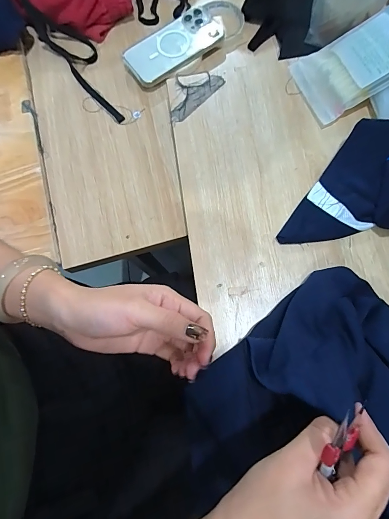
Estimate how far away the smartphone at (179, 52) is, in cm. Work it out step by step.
Edge pixels: (131, 74), (219, 17)
Actual span across the line of sight ≈ 17.3 cm
Apparent span = √((219 − 131)² + (74 − 17)²) = 105 px
Focal length ≈ 310 px
Distance = focal length × actual span / apparent span = 310 × 17.3 / 105 = 51.1 cm
